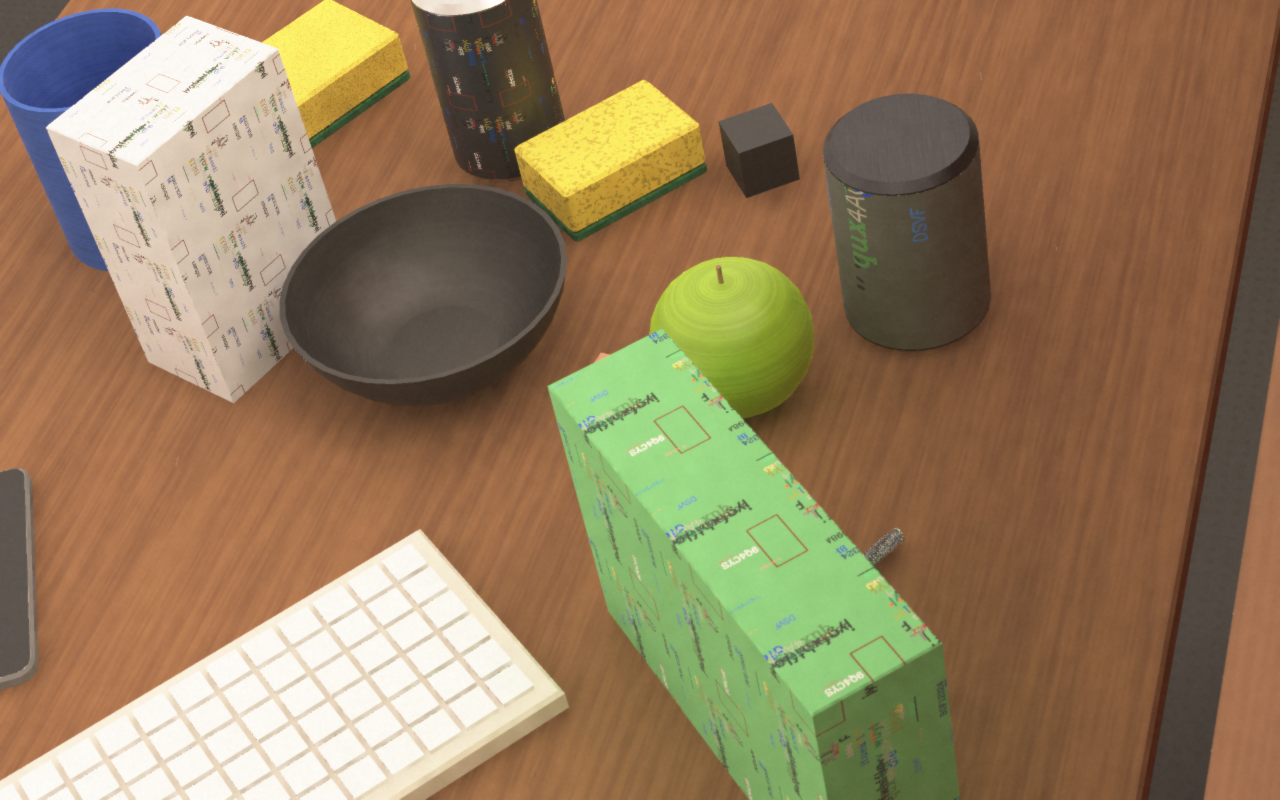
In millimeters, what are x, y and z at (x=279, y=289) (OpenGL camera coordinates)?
(-188, 58, -1197)

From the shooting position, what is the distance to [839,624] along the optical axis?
840 millimetres

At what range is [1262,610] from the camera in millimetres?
447

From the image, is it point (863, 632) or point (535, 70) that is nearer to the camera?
point (863, 632)

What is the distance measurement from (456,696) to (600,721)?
2.55 inches

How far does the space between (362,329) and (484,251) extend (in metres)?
0.077

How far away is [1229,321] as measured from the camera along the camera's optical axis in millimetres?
1144

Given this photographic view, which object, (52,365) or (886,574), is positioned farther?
(52,365)

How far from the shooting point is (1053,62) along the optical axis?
4.227 feet

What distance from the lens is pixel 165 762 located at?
1020 mm

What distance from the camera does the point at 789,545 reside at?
87.1 centimetres

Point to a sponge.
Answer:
(611,160)

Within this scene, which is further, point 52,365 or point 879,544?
point 52,365

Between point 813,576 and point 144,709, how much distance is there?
34.9 cm

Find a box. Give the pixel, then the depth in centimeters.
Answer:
[198, 198], 112.7 centimeters

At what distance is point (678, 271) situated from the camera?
1216mm

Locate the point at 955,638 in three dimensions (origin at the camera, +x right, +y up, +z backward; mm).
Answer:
(139, -105, -1015)

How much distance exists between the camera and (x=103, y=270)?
1.296 metres

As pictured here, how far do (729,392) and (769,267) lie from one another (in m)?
0.067
